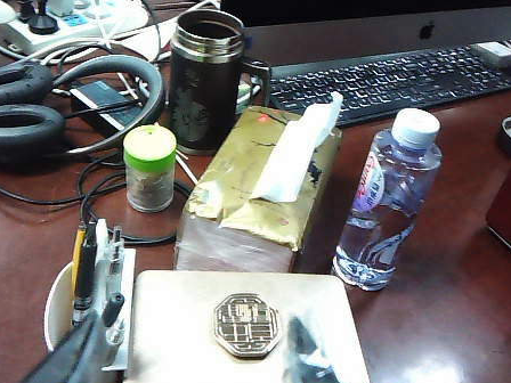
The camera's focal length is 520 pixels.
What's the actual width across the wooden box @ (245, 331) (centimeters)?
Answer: 4.1 cm or so.
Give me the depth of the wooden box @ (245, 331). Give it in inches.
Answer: Close to 13.1 in.
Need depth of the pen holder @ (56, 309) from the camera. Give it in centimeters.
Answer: 32.8 cm or so.
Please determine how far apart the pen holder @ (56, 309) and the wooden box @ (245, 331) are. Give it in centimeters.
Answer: Roughly 12.0 cm in a straight line.
